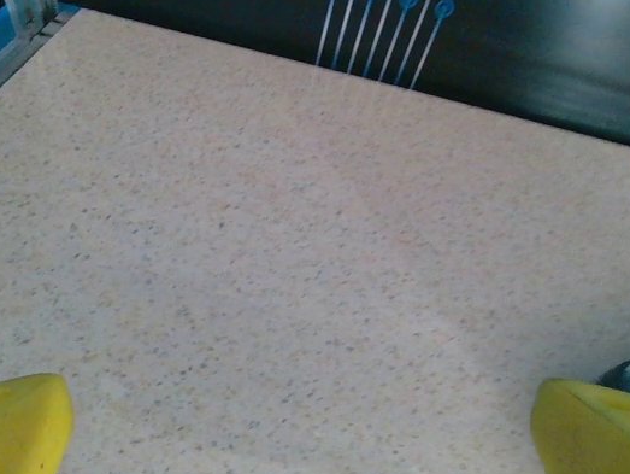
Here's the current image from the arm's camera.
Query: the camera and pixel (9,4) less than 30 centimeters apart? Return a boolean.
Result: false
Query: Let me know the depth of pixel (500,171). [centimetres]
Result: approximately 46.1 centimeters
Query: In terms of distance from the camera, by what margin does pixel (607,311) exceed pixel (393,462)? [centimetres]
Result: approximately 10.7 centimeters
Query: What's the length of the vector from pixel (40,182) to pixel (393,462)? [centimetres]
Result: approximately 31.0 centimeters
